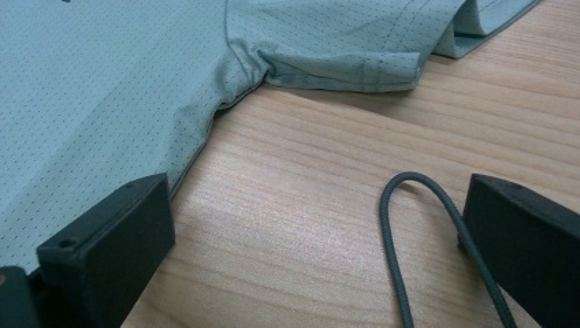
The estimated distance from the surface at (331, 224) to the surface at (36, 160) is 109 mm.
Along the camera's viewing axis, the surface at (36, 160) is 108 mm out.
As the crow flies, the surface at (188, 85) to the surface at (218, 192) is 49 mm.
